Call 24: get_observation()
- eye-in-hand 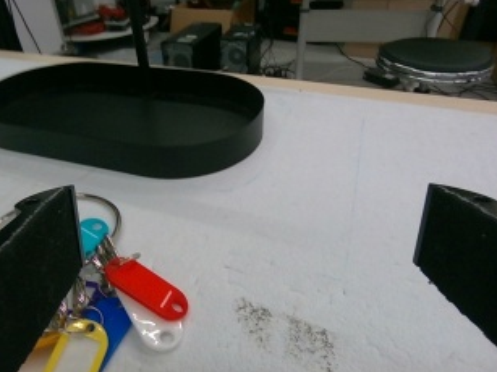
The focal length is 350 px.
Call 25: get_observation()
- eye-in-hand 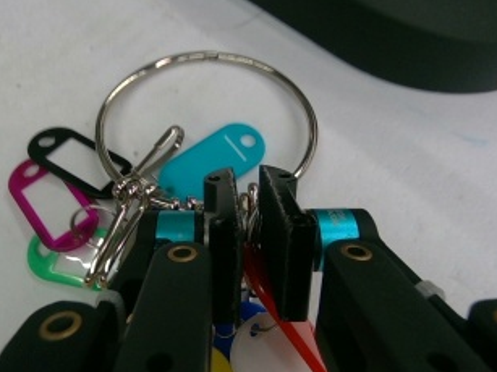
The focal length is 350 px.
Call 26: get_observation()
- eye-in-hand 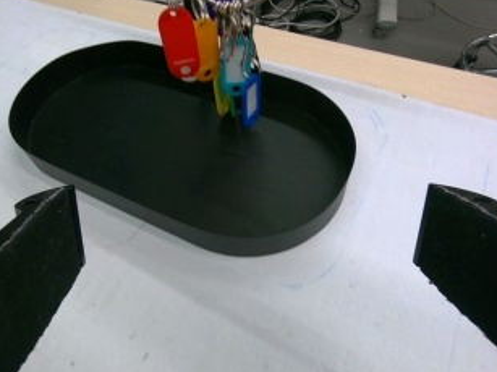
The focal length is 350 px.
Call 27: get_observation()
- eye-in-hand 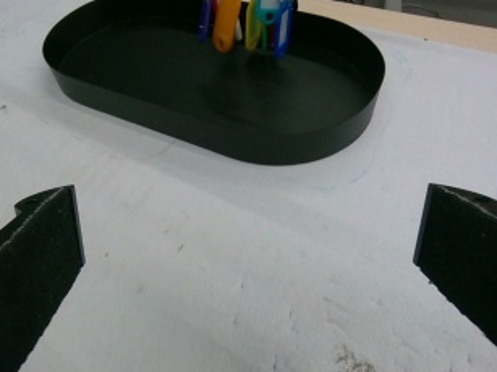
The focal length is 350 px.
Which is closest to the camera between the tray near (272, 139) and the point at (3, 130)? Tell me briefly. Closer: the tray near (272, 139)
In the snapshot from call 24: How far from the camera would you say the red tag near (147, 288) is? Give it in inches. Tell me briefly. 6.9 in.
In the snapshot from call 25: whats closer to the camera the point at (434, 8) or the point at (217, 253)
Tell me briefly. Looks like the point at (217, 253).
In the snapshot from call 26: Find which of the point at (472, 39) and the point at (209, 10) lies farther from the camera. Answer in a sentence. I think the point at (472, 39).
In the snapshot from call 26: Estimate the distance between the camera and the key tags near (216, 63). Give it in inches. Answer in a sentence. That's 9.8 in.
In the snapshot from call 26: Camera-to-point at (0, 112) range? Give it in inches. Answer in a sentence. It's roughly 13.0 in from the lens.
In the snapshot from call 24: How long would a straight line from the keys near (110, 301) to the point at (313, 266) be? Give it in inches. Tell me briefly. About 4.5 in.
